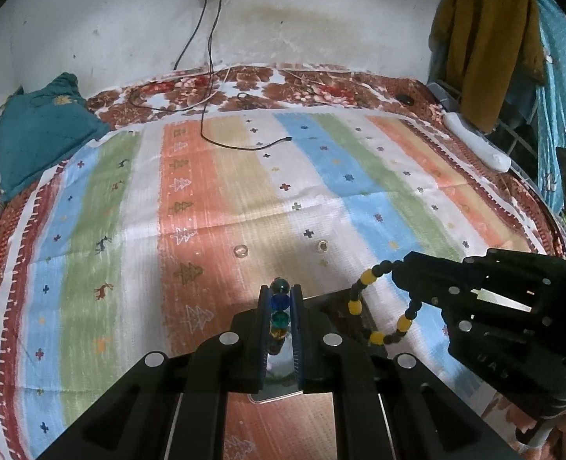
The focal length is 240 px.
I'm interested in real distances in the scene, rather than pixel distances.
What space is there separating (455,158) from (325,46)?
2.392 ft

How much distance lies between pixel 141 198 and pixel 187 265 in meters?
0.182

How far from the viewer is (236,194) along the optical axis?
0.423m

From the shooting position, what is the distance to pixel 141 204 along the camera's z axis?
0.377 metres

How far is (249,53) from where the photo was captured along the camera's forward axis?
795mm

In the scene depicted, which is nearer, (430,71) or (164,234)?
(164,234)

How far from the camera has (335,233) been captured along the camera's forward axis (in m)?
0.388

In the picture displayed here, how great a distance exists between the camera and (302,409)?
0.690ft

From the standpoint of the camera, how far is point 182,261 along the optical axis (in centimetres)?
31.8

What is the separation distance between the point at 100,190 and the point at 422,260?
545 millimetres

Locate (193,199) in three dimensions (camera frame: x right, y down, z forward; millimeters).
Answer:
(-158, -54, 401)

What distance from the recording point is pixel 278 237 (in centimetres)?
37.1

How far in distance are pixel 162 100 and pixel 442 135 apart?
110.5 cm

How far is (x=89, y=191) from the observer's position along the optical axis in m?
0.387

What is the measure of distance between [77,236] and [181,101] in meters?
0.560

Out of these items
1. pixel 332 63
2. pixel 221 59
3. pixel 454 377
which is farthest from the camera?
pixel 332 63

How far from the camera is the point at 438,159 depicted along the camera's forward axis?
0.652 metres

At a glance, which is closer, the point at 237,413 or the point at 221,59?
the point at 237,413

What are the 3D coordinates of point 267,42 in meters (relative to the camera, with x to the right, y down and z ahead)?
(-0.062, -0.776, 0.775)

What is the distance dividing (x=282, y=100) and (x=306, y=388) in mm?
838

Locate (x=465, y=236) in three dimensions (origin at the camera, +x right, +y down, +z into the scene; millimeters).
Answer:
(409, 12, 427)

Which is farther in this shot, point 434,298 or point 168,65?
point 168,65

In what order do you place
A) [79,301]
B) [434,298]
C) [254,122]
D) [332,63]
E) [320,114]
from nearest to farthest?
[434,298], [79,301], [254,122], [320,114], [332,63]
